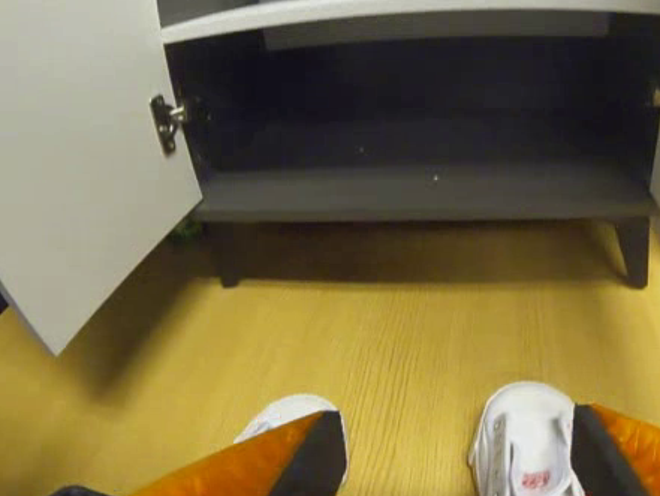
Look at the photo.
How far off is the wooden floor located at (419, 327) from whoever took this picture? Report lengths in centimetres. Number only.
46.2
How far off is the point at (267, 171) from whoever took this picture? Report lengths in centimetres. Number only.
54.0
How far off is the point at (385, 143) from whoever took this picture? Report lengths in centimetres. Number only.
56.4
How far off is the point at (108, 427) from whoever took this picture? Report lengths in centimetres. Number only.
40.8
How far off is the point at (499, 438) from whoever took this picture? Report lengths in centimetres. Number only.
28.8
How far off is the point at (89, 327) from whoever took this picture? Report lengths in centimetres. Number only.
54.5
